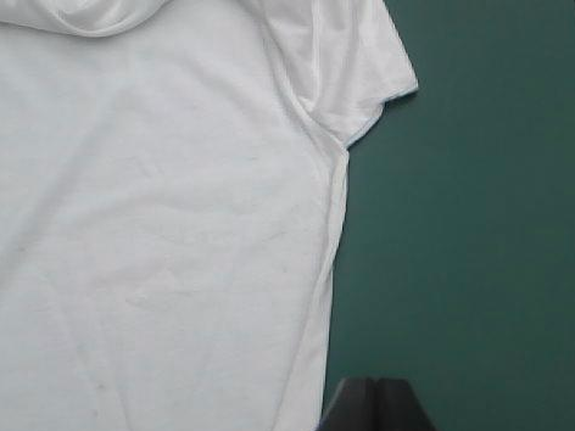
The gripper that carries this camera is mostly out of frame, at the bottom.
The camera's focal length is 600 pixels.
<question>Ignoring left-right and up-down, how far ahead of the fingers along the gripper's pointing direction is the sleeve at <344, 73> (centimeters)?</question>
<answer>30.7 centimeters.</answer>
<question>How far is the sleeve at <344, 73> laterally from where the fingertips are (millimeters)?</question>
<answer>Left: 18 millimeters.</answer>
